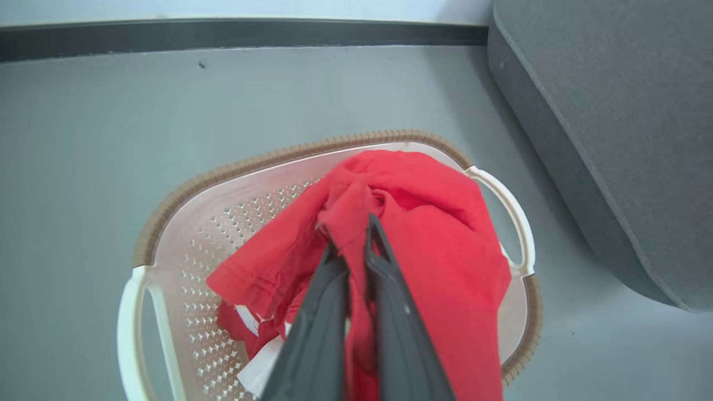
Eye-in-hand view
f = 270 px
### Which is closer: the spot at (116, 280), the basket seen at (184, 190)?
The basket seen at (184, 190).

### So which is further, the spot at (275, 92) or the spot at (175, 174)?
The spot at (275, 92).

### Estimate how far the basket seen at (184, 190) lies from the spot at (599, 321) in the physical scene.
About 23 in.

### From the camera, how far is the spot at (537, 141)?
About 17 in.

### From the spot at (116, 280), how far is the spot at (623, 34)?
About 25 in.

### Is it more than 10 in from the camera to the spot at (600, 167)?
Yes.

